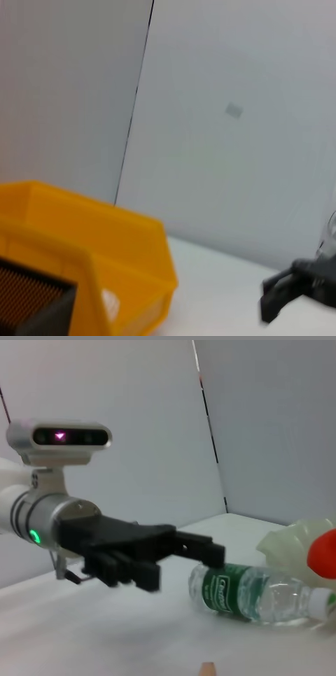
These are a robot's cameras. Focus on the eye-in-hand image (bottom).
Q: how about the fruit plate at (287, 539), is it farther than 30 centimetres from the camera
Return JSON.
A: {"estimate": true}
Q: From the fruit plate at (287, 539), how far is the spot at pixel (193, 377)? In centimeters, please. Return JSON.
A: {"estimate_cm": 47.1}
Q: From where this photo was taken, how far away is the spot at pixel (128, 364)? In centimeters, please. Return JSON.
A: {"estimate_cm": 86.5}
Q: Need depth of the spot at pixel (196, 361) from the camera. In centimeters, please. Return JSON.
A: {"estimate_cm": 91.3}
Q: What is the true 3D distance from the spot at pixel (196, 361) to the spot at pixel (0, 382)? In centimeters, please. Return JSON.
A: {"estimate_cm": 39.2}
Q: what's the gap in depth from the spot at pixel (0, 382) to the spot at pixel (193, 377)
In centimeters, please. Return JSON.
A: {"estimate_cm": 13.1}
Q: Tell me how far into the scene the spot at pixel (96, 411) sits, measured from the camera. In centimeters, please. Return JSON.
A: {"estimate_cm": 85.8}
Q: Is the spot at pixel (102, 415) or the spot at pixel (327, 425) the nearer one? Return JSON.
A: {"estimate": "spot at pixel (327, 425)"}
